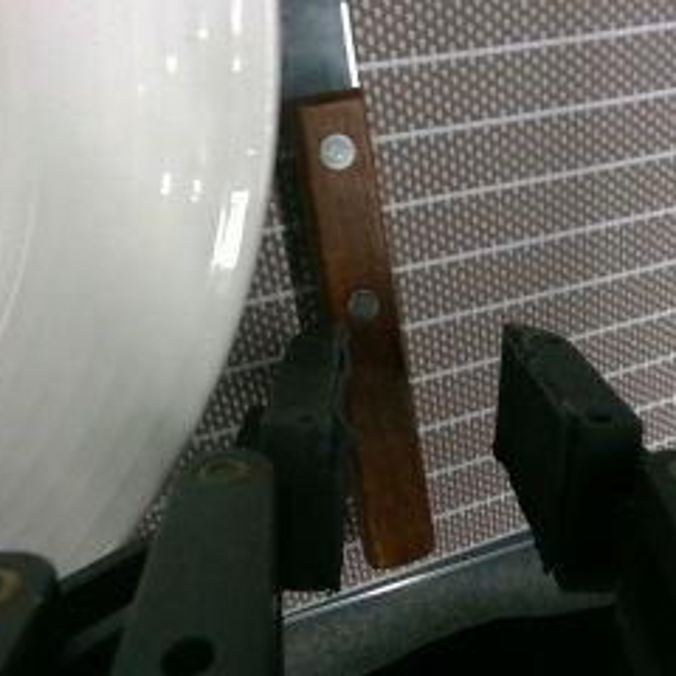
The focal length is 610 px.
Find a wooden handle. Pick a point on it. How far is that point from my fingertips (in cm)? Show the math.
Where the fingertips would meet: pixel (422, 373), depth: about 11.2 cm
Wooden handle: pixel (356, 280), depth: about 9.2 cm
Ahead = object depth - fingertip depth = 9.2 - 11.2 = -2.0 cm
Right of the fingertips: about -1.1 cm
Down from the fingertips: about -1.5 cm
Total distance = sqrt(ahead^2 + right^2 + down^2) = sqrt((-2.0)^2 + (-1.1)^2 + (-1.5)^2) = 2.7 cm
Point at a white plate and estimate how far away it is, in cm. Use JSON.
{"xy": [23, 142], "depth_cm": 7.5}
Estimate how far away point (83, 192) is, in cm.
7.6
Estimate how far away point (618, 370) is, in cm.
15.0
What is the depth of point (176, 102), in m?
0.072
